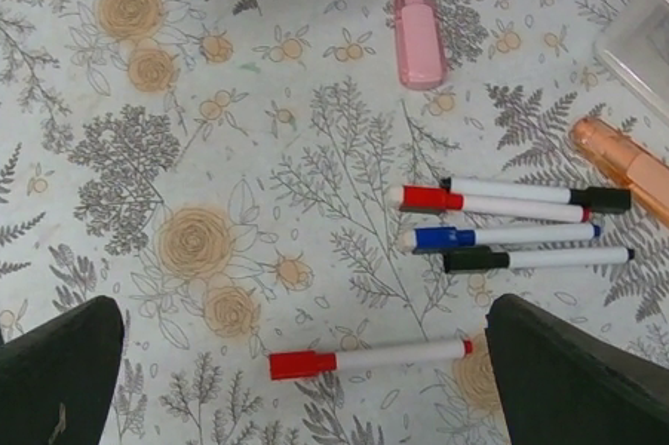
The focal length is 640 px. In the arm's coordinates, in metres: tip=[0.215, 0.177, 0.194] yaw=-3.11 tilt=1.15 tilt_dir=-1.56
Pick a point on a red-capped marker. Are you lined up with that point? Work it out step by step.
Red-capped marker: at (294, 365)
Where the gripper would land if lowered straight down: (292, 365)
Error right in the picture ≈ 0.000 m
Error up in the picture ≈ 0.000 m
Picture right, in the arm's axes = (cos(yaw), sin(yaw)) = (cos(-3.11), sin(-3.11)) = (-1.000, -0.032)
Picture up, in the arm's axes = (-sin(yaw), cos(yaw)) = (0.032, -1.000)
Move = error right × picture right + error up × picture up = 0.000 × (-1.000, -0.032) + 0.000 × (0.032, -1.000) = (0.000, 0.000) m
Goal = tip + move = (0.215, 0.177) + (0.000, 0.000) = (0.215, 0.177) m
Distance to move = √(0.000² + 0.000²) = 0.000 m
Lined up (within 0.02 m)? 0.000 < 0.02, so yes
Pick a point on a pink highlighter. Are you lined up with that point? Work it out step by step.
Pink highlighter: at (420, 57)
Where the gripper would land if lowered straight down: (292, 365)
Error right in the picture ≈ 0.070 m
Error up in the picture ≈ 0.171 m
Picture right, in the arm's axes = (cos(yaw), sin(yaw)) = (cos(-3.11), sin(-3.11)) = (-1.000, -0.032)
Picture up, in the arm's axes = (-sin(yaw), cos(yaw)) = (0.032, -1.000)
Move = error right × picture right + error up × picture up = 0.070 × (-1.000, -0.032) + 0.171 × (0.032, -1.000) = (-0.065, -0.173) m
Goal = tip + move = (0.215, 0.177) + (-0.065, -0.173) = (0.150, 0.004) m
Distance to move = √((-0.065)² + (-0.173)²) = 0.185 m
Lined up (within 0.02 m)? 0.185 ≥ 0.02, so no
